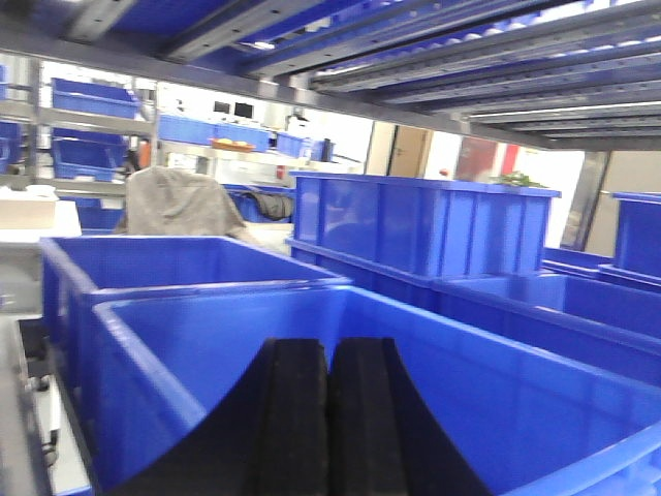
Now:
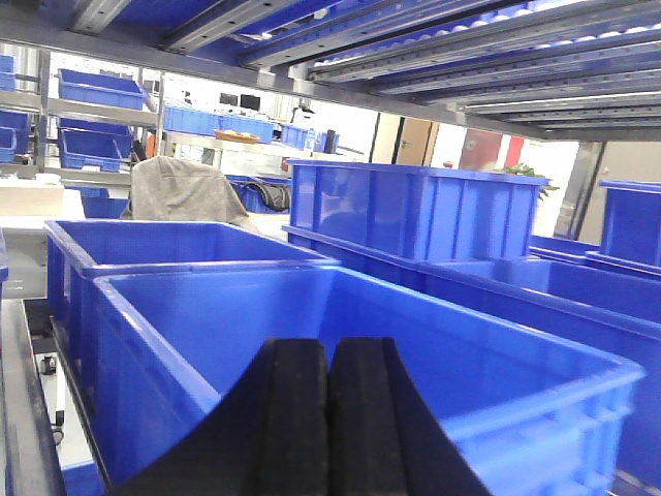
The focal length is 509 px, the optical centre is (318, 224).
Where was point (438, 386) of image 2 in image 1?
[466, 420]
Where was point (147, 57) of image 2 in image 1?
[144, 66]
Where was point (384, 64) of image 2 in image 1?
[392, 73]
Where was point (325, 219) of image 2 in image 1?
[330, 232]
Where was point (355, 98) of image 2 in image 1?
[359, 108]
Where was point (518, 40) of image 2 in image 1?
[537, 49]
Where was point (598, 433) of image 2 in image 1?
out of view
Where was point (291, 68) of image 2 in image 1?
[294, 78]
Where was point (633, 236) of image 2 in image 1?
[648, 248]
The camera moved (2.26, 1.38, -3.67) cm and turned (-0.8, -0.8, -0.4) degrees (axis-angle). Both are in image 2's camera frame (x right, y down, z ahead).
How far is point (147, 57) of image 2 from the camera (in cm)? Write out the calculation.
Same point in image 1: (144, 66)
Lens distortion: small
Without the rotation = (144, 66) rotated by (0.8, 0.8, 0.4) degrees = (152, 58)
Parallax in x = 152 - 147 = 5 px, too small to triangulate
Estimated depth: about 84.9 cm
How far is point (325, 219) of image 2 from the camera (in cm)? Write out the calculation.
Same point in image 1: (330, 232)
Lens distortion: small
Without the rotation = (330, 232) rotated by (0.8, 0.8, 0.4) degrees = (337, 225)
Parallax in x = 337 - 325 = 12 px
Pixels from centre = 337 - 318 = 19 px
Depth = (focal length * move right - pixels from centre * move ahead) / parallax = (509 * 2.26 - 19 * (-3.67)) / 12 = (1150.34 - (-69.73)) / 12 = 1220.07 / 12 = 101.7 cm
